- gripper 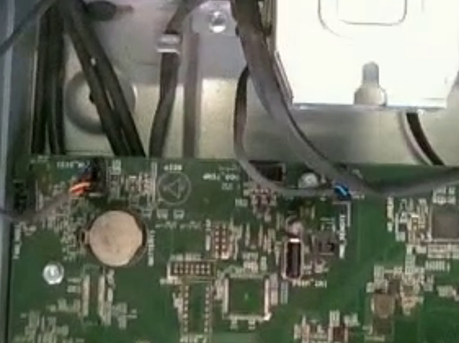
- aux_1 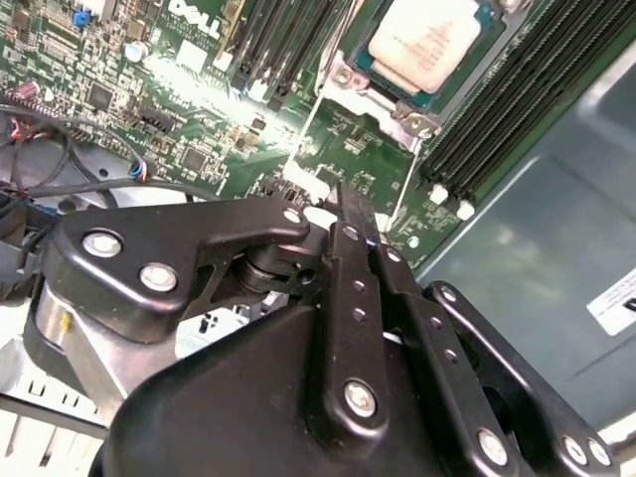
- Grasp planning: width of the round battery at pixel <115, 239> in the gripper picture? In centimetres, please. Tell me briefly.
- Roughly 2.1 centimetres.
